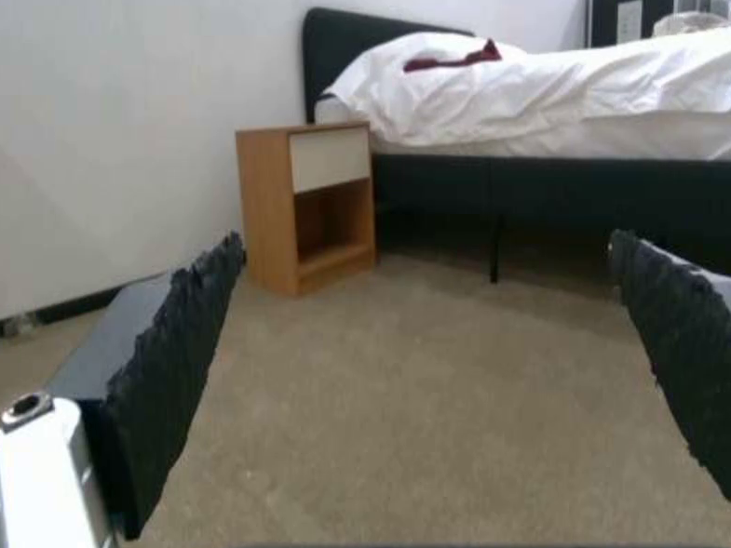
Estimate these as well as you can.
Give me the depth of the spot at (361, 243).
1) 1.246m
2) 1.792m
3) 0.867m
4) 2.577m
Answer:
2)
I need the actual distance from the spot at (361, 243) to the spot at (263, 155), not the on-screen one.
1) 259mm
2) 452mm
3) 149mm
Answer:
2)
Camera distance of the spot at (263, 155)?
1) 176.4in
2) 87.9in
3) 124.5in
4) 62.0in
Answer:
4)
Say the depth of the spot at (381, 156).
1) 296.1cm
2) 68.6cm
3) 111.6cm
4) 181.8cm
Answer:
4)
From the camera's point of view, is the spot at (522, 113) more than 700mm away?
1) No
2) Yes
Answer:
2)
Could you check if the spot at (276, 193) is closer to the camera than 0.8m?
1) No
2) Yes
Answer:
1)
